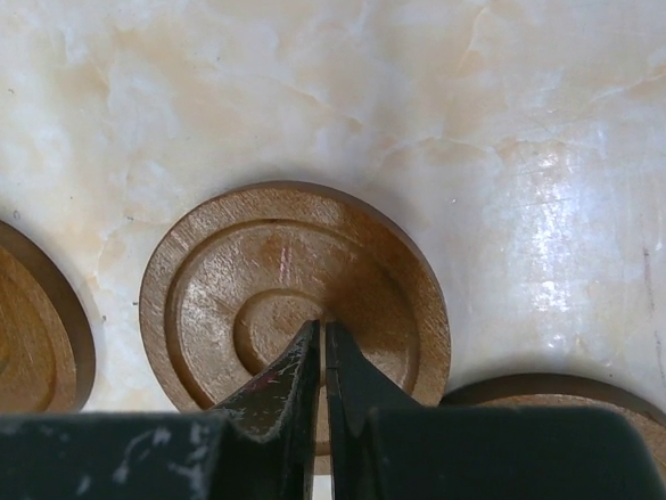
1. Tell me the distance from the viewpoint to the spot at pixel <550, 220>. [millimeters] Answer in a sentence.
Seen from the camera, the spot at pixel <550, 220> lies at a depth of 132 mm.
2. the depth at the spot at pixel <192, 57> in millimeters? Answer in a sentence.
The depth of the spot at pixel <192, 57> is 138 mm.
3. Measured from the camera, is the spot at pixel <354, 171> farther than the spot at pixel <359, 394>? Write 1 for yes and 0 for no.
1
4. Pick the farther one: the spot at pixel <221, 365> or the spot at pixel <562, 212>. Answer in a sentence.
Of the spot at pixel <221, 365> and the spot at pixel <562, 212>, the more distant from the viewpoint is the spot at pixel <221, 365>.
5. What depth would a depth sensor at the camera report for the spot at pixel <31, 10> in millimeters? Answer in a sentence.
The depth at the spot at pixel <31, 10> is 144 mm.
